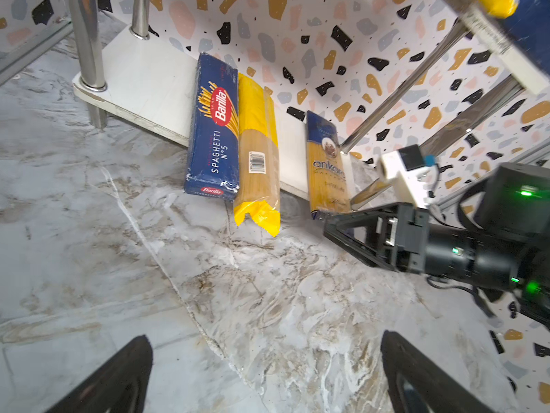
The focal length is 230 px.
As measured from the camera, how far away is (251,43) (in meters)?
0.552

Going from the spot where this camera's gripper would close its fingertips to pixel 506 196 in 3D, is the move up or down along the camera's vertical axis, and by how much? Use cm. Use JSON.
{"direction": "up", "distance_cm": 6.3}

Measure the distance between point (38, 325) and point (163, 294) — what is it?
116 mm

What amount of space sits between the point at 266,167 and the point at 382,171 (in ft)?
0.515

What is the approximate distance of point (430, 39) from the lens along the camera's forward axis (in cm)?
53.4

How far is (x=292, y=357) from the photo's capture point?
329 millimetres

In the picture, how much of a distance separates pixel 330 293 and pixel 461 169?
27.34 inches

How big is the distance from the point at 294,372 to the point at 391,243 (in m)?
0.220

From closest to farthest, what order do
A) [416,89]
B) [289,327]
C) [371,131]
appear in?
[289,327] → [416,89] → [371,131]

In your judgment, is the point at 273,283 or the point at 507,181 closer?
the point at 507,181

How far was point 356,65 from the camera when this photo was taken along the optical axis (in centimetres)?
58.0

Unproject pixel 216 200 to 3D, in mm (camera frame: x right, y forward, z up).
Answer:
(-102, 398, 9)

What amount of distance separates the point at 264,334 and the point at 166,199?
0.238m

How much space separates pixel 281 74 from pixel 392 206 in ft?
1.577

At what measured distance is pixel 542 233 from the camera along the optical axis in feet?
0.719

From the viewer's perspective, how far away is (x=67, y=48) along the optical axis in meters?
0.396

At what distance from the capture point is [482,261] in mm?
246

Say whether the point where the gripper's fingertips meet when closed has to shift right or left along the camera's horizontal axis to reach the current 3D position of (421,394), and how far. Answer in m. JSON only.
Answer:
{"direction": "right", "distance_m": 0.049}

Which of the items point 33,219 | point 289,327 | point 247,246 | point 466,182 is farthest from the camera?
point 466,182

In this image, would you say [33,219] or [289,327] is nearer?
[33,219]

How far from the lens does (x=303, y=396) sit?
0.310 m

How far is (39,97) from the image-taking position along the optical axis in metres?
0.332

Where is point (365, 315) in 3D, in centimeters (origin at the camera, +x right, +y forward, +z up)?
(17.0, 43.6, -19.4)

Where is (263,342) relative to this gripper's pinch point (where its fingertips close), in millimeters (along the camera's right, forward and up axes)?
(-14, 227, -125)

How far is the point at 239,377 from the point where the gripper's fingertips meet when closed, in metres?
0.245

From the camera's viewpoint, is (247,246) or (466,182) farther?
(466,182)

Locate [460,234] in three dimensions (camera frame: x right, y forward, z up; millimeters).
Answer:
(204, 261, -30)
